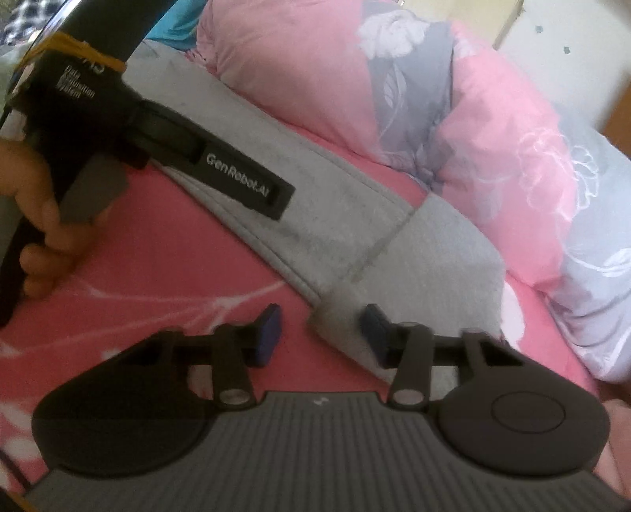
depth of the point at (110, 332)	9.9 centimetres
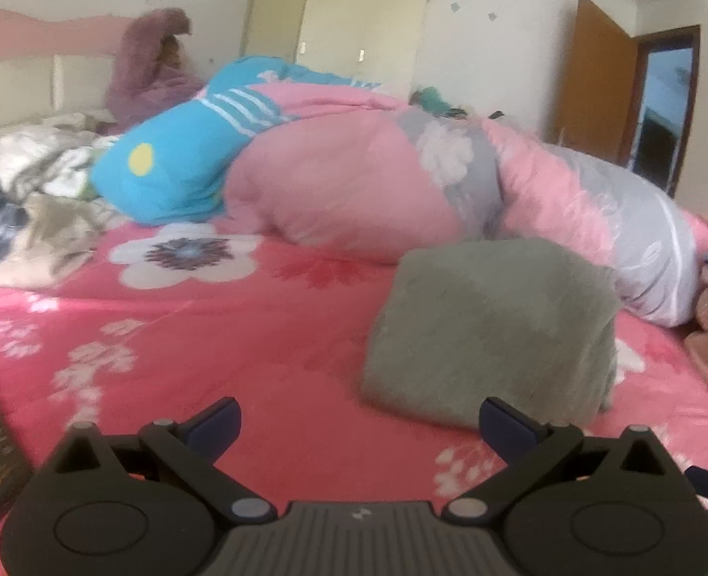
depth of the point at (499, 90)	207.1 centimetres
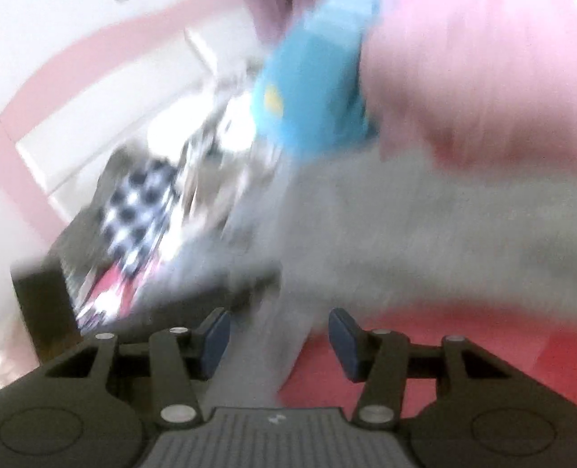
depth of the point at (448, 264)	27.2 centimetres
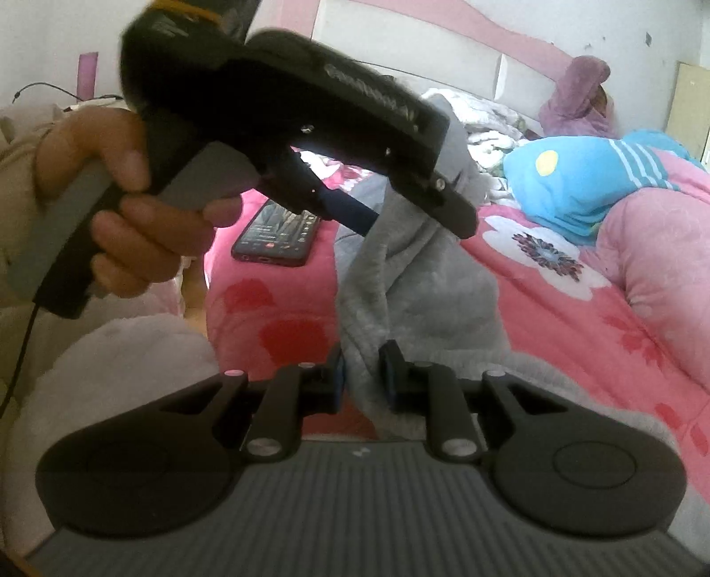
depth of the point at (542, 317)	38.8 centimetres
